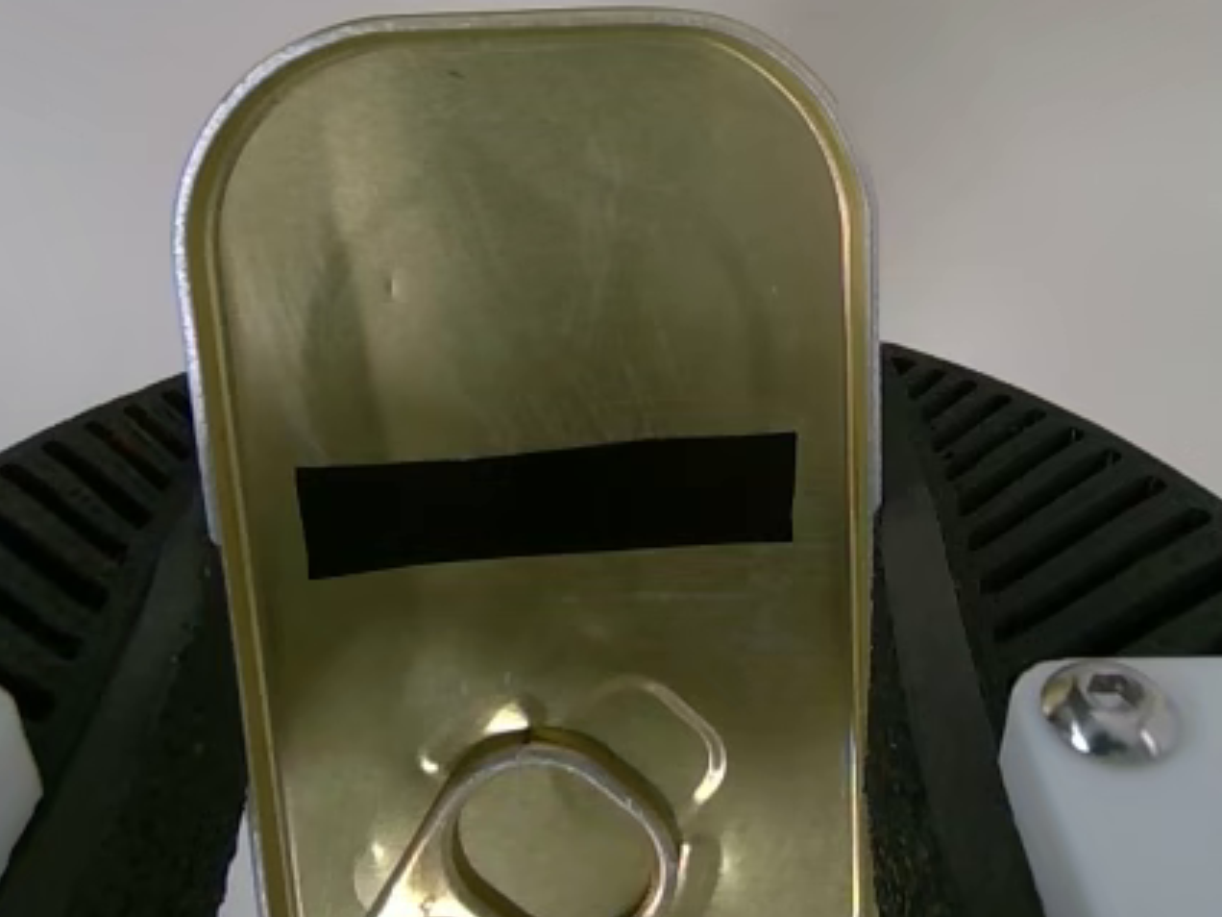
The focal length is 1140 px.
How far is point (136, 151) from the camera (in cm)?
25.4
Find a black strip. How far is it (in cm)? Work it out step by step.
Pixel: (549, 503)
Opposite edges: (301, 523), (793, 485)
Apparent size = √((793 - 301)² + (523 - 485)²) = 493 px
Real size ≈ 4.0 cm
Depth = focal length · real size / apparent size = 1140 · 4.0 / 493 = 9.2 cm
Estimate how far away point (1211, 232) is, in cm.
23.8
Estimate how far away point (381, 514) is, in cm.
9.1
